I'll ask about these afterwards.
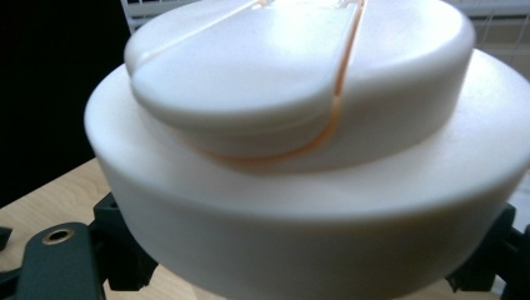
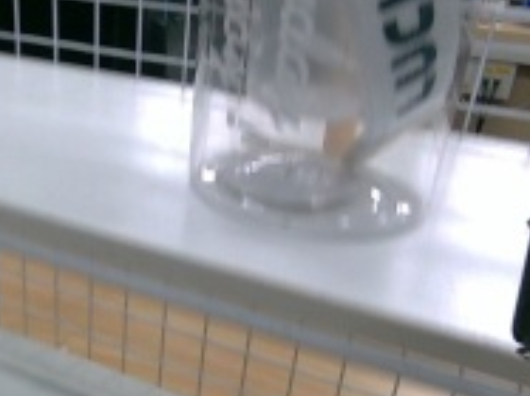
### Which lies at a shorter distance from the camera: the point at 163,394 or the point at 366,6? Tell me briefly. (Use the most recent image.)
The point at 366,6, by the look of it.

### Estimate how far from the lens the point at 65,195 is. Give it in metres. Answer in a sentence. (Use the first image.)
The camera is 0.348 metres from the point at 65,195.

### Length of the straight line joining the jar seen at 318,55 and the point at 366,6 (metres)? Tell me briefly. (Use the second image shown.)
Roughly 0.018 metres.

